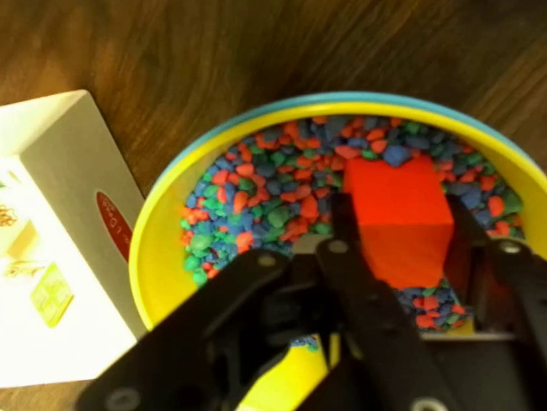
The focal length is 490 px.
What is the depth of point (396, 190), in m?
0.16
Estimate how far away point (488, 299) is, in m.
0.12
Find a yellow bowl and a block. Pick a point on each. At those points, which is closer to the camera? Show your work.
Yellow bowl: at (160, 280), depth ≈ 21.1 cm
Block: at (402, 212), depth ≈ 15.4 cm
Compare the depths: 15.4 < 21.1
Answer: block
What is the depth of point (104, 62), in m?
0.22
